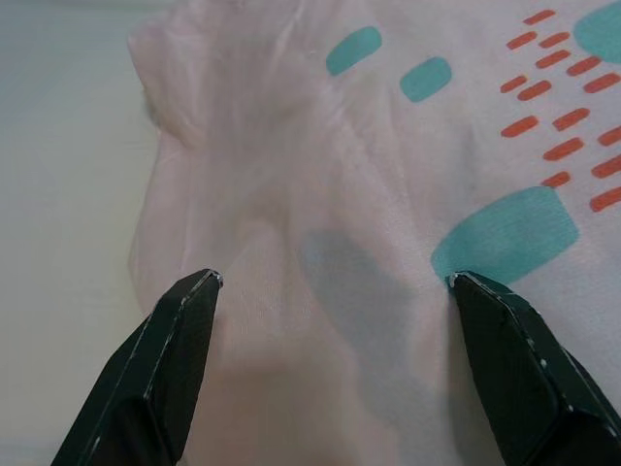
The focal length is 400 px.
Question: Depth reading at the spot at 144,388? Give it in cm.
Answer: 6.7 cm.

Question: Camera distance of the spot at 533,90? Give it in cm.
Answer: 11.1 cm.

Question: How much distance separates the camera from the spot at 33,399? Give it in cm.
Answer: 20.8 cm.

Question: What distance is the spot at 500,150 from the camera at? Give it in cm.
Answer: 10.9 cm.

